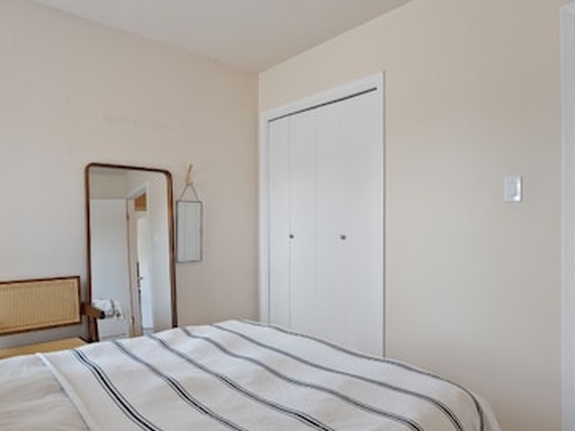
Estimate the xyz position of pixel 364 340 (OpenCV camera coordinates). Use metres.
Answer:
(0.54, 0.87, 2.94)

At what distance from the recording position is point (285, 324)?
3.63 metres

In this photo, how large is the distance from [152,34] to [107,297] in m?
1.87

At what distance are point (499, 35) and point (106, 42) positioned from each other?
2513 millimetres

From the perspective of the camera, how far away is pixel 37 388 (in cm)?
140

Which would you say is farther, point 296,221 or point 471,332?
point 296,221

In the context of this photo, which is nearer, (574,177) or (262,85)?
(574,177)

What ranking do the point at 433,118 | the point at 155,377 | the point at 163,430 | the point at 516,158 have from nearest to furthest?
the point at 163,430, the point at 155,377, the point at 516,158, the point at 433,118

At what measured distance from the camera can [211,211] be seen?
364cm

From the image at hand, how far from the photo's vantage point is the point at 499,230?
2.19 m

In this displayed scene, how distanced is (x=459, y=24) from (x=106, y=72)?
2.30 meters

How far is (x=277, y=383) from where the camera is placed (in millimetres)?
1379

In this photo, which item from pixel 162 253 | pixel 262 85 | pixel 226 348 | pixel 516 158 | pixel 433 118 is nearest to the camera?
pixel 226 348

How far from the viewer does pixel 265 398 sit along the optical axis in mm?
1277

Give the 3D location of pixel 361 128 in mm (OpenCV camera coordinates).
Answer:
(526, -598, 3002)

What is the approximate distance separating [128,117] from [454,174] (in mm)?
2256

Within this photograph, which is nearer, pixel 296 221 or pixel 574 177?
pixel 574 177

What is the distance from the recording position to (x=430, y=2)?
8.42 ft

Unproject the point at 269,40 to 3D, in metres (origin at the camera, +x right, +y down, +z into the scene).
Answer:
(-0.12, -1.28, 3.28)

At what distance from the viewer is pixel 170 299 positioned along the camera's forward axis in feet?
10.9

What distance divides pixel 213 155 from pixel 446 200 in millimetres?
1971

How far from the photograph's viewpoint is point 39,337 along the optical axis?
9.41ft

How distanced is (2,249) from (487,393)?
9.47 feet
